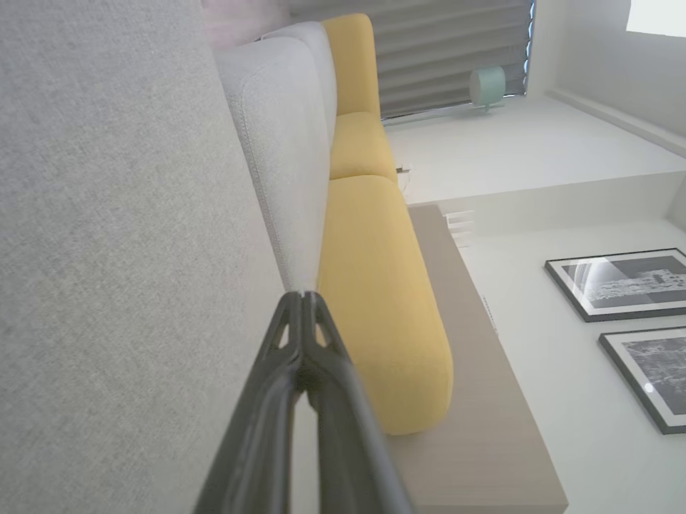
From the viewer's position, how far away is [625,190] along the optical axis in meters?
2.023

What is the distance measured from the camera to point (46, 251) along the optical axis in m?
0.128

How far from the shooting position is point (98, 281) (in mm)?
153

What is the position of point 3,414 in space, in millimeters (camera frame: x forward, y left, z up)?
(105, 122, -57)

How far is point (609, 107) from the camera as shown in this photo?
2.822 metres

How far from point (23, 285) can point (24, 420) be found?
0.052m

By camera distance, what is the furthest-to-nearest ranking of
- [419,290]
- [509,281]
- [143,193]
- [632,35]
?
[632,35]
[509,281]
[419,290]
[143,193]

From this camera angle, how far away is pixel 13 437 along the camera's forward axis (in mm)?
108

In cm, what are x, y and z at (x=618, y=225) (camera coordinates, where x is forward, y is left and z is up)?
(211.1, -153.7, 17.2)

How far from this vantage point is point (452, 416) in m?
0.993

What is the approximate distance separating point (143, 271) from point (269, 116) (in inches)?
19.75

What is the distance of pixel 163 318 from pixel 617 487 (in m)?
1.378

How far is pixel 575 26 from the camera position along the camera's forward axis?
316.8cm

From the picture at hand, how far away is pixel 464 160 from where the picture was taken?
2.459m

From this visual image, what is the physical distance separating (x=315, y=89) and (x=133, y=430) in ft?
4.230

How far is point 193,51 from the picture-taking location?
11.56 inches

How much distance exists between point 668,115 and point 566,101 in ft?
3.256

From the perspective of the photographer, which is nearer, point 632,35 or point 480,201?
point 480,201

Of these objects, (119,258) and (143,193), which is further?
(143,193)

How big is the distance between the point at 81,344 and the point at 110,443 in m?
0.053

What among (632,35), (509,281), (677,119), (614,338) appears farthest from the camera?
(632,35)

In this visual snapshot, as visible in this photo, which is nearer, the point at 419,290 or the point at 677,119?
the point at 419,290

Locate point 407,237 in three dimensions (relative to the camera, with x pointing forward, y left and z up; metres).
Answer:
(1.250, -0.220, 0.067)
